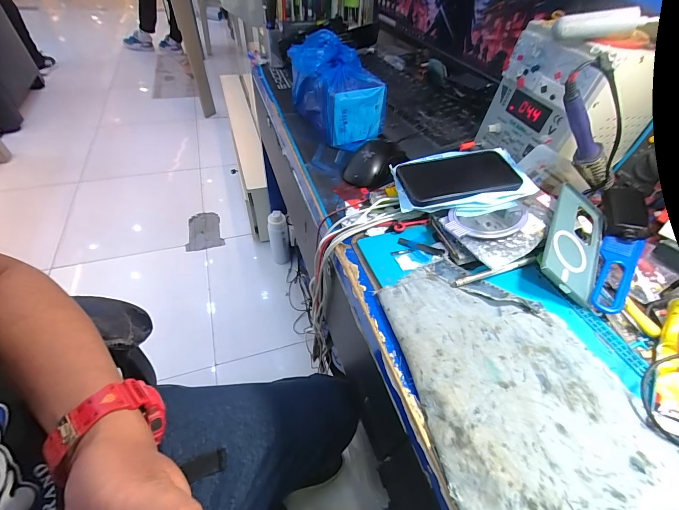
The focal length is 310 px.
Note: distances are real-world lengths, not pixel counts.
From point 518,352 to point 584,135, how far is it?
0.903ft

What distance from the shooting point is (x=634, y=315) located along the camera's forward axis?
1.157ft

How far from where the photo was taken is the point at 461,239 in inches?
15.01

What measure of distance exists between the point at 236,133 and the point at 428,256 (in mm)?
2357

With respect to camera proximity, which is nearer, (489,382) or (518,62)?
(489,382)

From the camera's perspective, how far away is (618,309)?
344 millimetres

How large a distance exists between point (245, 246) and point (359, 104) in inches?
47.88

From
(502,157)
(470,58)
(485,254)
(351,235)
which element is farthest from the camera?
(470,58)

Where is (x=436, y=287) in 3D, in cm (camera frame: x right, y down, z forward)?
(11.5, 3.9, 37.0)

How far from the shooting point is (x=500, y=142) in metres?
0.501

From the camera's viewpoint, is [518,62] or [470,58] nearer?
[518,62]

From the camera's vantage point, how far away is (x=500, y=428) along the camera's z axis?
0.896ft

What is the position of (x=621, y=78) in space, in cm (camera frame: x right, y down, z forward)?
(32.9, -20.6, 36.6)

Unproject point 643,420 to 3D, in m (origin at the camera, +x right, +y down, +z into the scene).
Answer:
(0.275, 0.150, 0.284)

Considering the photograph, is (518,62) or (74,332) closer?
(74,332)

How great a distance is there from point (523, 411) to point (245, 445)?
35.3 centimetres

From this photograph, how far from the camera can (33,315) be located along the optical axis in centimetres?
27.3

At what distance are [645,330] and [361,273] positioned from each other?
1.038 feet

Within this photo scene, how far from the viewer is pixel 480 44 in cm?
63.6

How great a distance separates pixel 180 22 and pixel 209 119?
63.5 centimetres

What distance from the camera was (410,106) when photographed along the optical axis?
2.096 ft

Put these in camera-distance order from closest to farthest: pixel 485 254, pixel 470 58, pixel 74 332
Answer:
pixel 74 332 < pixel 485 254 < pixel 470 58

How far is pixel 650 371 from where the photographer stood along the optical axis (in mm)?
303
